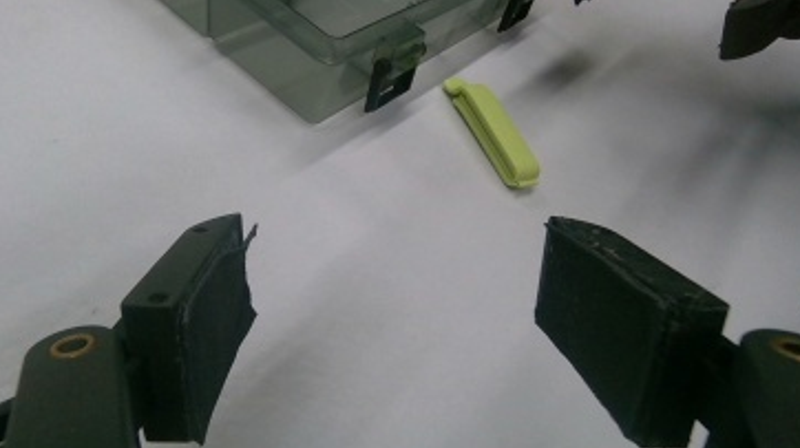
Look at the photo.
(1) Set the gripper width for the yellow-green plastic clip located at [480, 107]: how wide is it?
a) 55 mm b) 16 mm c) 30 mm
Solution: b
